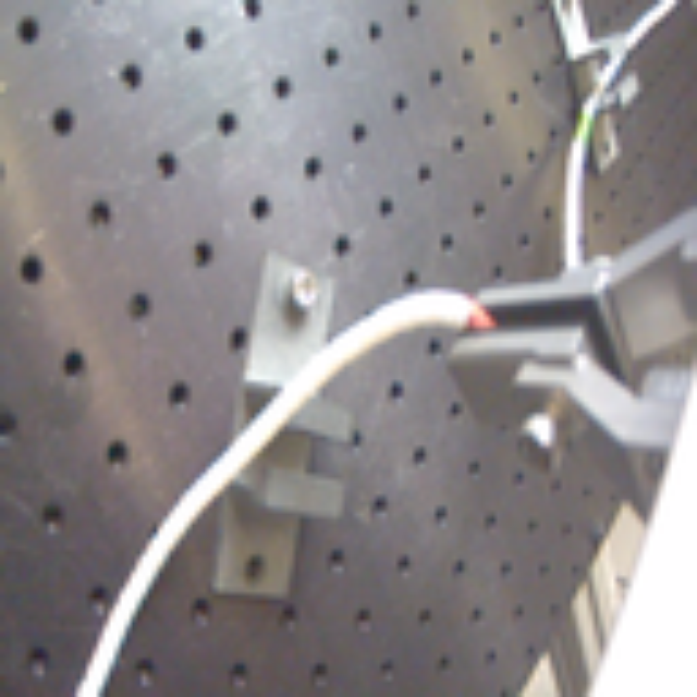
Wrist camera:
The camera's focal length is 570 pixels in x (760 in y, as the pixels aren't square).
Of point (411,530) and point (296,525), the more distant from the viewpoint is point (411,530).
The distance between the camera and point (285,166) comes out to 19.8 cm.
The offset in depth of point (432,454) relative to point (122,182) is 7.9 cm.
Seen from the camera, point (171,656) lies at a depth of 17.5 cm.
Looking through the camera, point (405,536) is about 23.5 cm away.
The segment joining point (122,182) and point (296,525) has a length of 10.6 cm.
